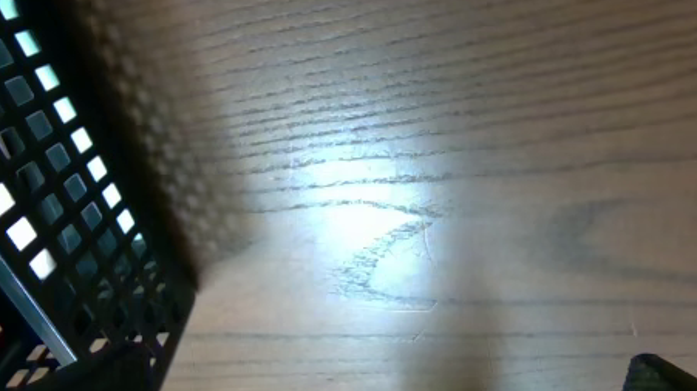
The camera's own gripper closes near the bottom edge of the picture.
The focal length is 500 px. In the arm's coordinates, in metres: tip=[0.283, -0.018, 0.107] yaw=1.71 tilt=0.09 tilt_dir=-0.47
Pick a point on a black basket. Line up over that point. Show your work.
Black basket: pixel (39, 275)
Going straight down, the gripper lands at: (401, 142)
Offset right in the image ≈ -0.110 m
Offset up in the image ≈ -0.018 m
Image right, in the arm's axes = (cos(yaw), sin(yaw)) = (cos(1.71), sin(1.71)) = (-0.139, 0.990)
Image up, in the arm's axes = (-sin(yaw), cos(yaw)) = (-0.990, -0.139)
Move = offset right * image right + offset up * image up = -0.110 * (-0.139, 0.990) + (-0.018) * (-0.990, -0.139) = (0.033, -0.106) m
Goal = tip + move = (0.283, -0.018) + (0.033, -0.106) = (0.316, -0.124) m
Distance to move = sqrt(0.033^2 + (-0.106)^2) = 0.111 m
Lined up to begin with (within 0.02 m)? 0.111 >= 0.02, so no
